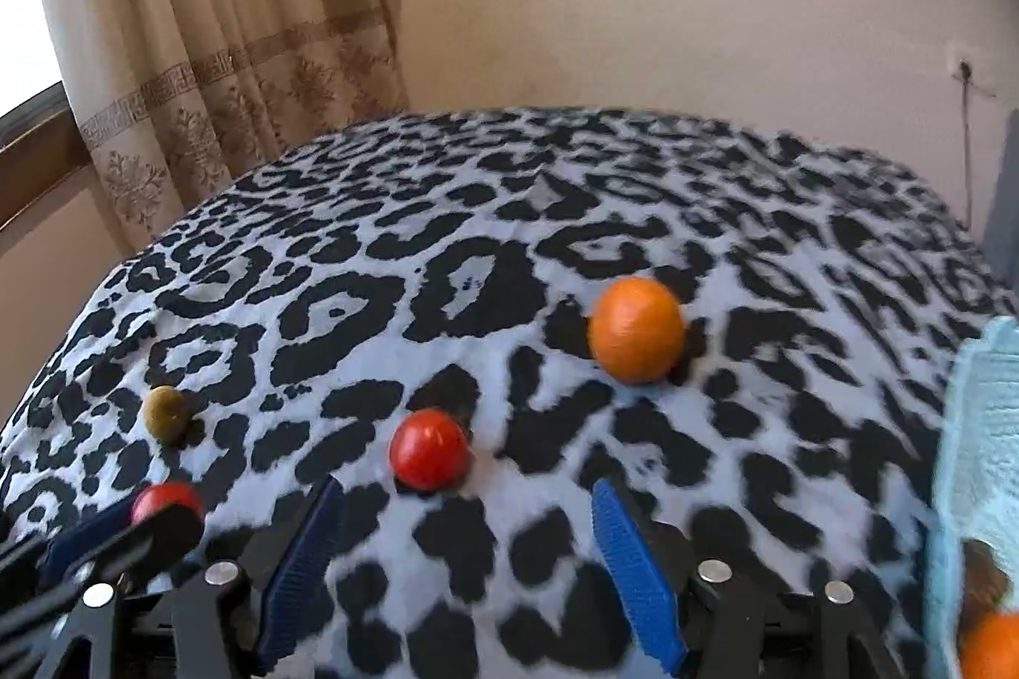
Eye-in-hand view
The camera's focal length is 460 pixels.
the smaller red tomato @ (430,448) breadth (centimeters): 2.8
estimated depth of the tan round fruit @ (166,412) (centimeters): 18.7
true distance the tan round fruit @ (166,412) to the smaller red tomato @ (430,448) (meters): 0.139
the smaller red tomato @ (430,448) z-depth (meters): 0.149
